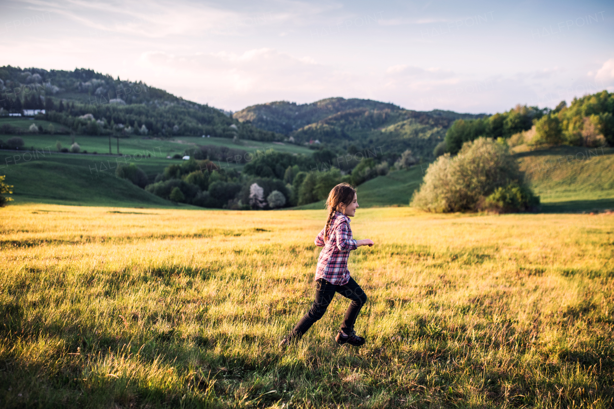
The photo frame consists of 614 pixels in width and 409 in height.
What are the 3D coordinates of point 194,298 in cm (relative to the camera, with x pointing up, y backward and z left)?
(-179, -559, 215)

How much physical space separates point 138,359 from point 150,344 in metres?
0.46

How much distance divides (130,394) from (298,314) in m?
2.94

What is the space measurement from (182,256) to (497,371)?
7.38m

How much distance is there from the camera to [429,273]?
8750mm

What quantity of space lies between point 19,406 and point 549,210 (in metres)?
56.2

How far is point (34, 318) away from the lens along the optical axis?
404 cm

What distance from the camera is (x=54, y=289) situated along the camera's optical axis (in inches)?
202

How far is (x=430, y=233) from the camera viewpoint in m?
18.3

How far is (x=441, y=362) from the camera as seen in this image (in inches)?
173

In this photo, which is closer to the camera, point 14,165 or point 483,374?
point 483,374

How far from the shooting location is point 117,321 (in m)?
4.36

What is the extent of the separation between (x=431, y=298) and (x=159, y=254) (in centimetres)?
709

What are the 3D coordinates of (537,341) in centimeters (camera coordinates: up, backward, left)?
(-241, -517, -404)

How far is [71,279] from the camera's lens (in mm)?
5652

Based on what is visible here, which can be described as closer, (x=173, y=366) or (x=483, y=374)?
(x=173, y=366)

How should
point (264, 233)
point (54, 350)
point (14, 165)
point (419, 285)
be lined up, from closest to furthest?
point (54, 350) → point (419, 285) → point (264, 233) → point (14, 165)

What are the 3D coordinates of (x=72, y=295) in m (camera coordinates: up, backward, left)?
(-1.55, -5.02, 3.99)

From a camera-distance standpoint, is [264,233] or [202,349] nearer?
[202,349]

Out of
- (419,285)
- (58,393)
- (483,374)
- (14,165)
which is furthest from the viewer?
(14,165)

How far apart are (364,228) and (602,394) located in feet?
66.6

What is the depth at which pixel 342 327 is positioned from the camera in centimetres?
452

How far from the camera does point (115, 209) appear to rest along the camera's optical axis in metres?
34.4
